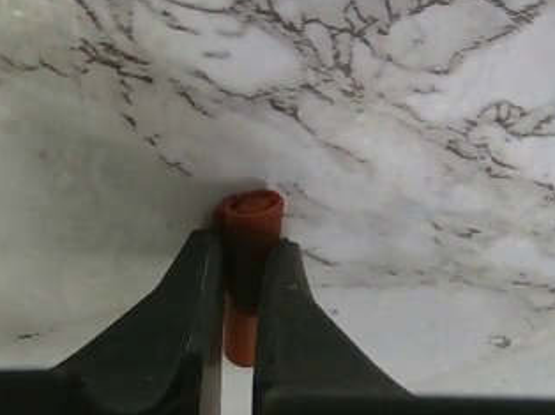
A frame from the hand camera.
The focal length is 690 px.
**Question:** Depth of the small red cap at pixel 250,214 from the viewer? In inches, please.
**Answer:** 5.5 in

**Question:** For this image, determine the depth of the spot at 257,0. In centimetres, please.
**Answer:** 12.6 cm

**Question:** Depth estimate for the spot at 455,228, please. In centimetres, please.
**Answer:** 15.7 cm

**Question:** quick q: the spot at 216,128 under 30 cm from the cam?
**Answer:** Yes

